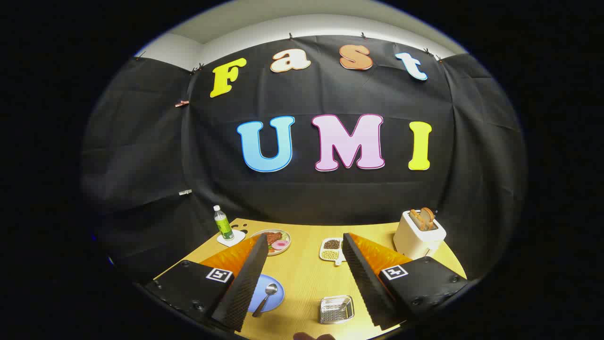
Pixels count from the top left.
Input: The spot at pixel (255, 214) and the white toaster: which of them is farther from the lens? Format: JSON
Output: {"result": "spot at pixel (255, 214)"}
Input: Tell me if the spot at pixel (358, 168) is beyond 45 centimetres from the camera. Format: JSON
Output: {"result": true}
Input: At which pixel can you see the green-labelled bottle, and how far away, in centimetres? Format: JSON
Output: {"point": [223, 223], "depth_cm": 63}
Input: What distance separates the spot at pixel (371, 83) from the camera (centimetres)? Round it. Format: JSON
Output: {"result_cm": 61}
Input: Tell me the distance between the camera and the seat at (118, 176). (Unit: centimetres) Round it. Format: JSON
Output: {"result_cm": null}
